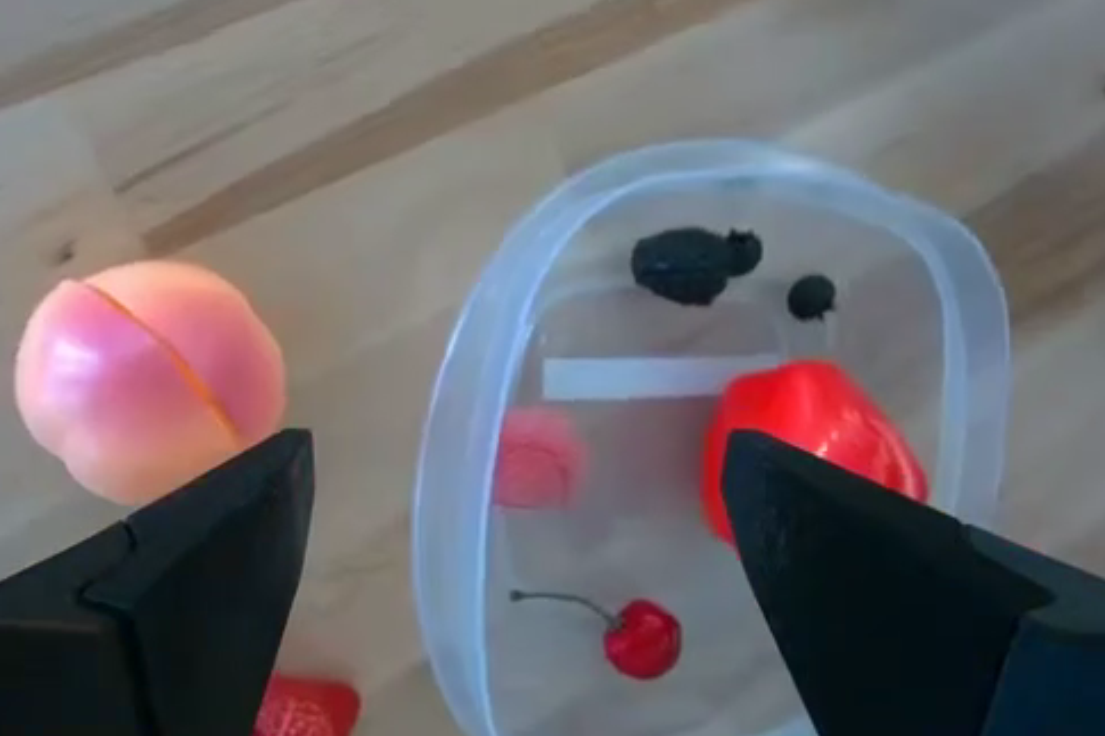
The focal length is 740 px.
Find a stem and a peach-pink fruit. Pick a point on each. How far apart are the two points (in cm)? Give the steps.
Stem: pixel (516, 595), depth ≈ 22.3 cm
Peach-pink fruit: pixel (151, 368), depth ≈ 14.1 cm
Difference across the image ≈ 10.4 cm
Depth difference = 22.3 - 14.1 = 8.2 cm
Distance = sqrt(difference across the image^2 + depth difference^2) = sqrt(10.4^2 + 8.2^2) = 13.2 cm
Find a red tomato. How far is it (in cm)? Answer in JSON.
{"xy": [798, 402], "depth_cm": 20.9}
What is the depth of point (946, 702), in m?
0.07
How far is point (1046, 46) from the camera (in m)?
0.28
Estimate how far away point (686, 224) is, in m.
0.23
